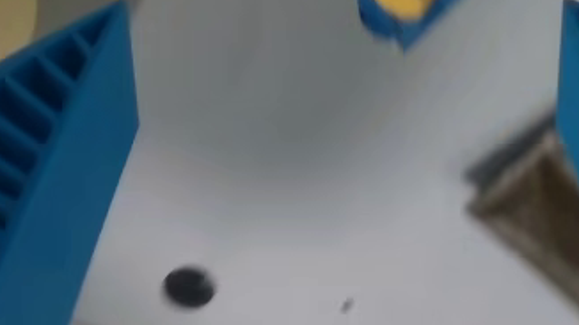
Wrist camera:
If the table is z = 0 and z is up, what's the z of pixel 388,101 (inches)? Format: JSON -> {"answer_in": 0.0}
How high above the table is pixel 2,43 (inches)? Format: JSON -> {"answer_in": 1.3}
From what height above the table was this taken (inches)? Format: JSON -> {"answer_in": 11.8}
